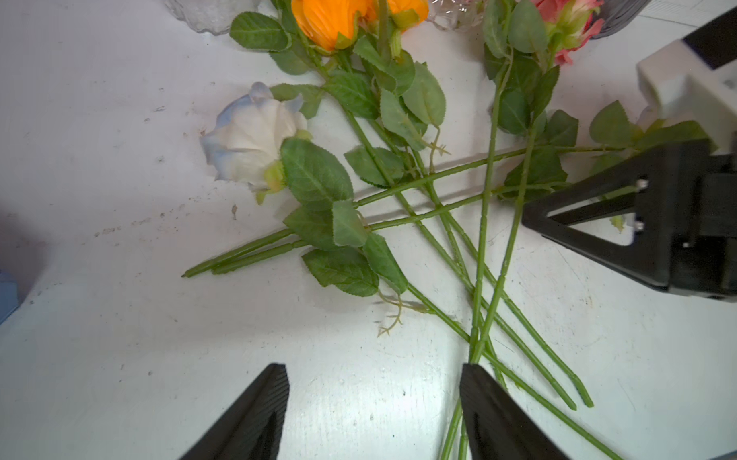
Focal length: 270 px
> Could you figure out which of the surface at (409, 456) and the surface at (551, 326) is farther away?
Given the surface at (409, 456) and the surface at (551, 326), the farther one from the lens is the surface at (551, 326).
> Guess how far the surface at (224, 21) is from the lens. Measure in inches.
In this image, the depth of the surface at (224, 21) is roughly 8.6 in.
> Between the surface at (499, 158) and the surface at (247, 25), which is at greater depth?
Of the two, the surface at (499, 158) and the surface at (247, 25), the farther is the surface at (499, 158).
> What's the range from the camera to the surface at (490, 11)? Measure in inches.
The camera is separated from the surface at (490, 11) by 9.8 in.
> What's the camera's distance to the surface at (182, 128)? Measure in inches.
Measured from the camera, the surface at (182, 128) is 8.1 in away.
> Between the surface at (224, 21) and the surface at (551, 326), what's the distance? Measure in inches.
The estimated distance from the surface at (551, 326) to the surface at (224, 21) is 14.6 in.
